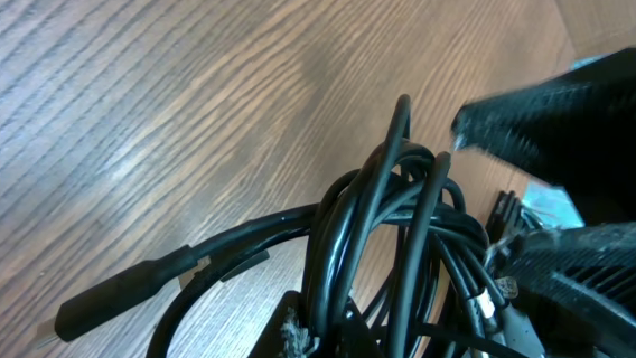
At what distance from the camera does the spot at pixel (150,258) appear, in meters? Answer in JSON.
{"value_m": 0.236}
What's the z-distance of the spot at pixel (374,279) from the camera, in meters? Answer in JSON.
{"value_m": 0.354}
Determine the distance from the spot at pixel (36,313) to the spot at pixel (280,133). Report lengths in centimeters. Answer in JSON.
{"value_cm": 19.4}
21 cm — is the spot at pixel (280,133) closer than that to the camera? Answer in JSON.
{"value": false}
